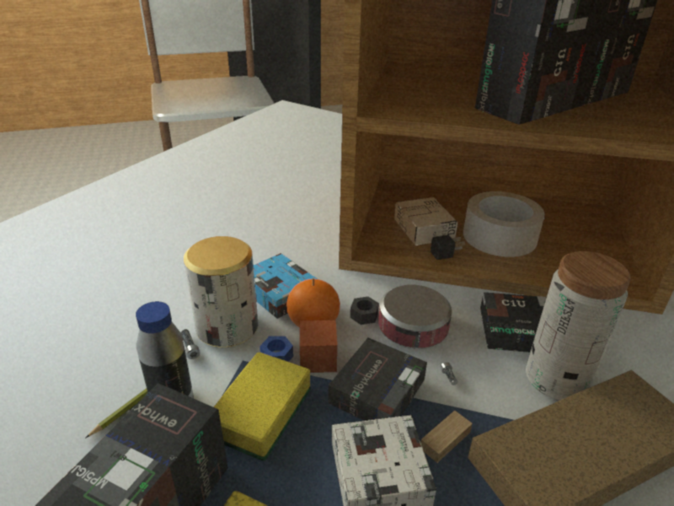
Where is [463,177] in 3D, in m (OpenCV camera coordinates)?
(0.215, -0.128, 0.911)

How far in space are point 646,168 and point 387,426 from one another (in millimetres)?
543

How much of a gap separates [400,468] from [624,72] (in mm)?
576

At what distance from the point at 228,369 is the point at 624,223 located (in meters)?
0.620

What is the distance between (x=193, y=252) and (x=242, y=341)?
4.63 inches

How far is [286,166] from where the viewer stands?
1.032m

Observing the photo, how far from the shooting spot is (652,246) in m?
0.696

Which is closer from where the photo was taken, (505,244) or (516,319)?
(516,319)

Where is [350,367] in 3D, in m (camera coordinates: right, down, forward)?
(0.014, 0.118, 0.554)

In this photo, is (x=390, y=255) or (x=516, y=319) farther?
(x=390, y=255)

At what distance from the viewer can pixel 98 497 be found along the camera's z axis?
0.374 metres

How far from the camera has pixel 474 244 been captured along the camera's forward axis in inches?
30.32

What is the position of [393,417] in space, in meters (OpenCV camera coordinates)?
(0.053, 0.154, 0.501)

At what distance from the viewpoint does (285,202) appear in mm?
911

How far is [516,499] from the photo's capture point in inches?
17.35

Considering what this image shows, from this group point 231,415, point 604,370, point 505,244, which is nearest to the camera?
point 231,415

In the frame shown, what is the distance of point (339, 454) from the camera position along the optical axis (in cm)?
46.6

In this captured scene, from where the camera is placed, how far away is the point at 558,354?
528 millimetres

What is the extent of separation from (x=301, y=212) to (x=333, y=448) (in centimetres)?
46.0

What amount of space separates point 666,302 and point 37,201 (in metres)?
2.357

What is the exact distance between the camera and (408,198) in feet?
2.931

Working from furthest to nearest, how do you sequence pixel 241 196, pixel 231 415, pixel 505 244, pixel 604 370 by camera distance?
pixel 241 196
pixel 505 244
pixel 604 370
pixel 231 415
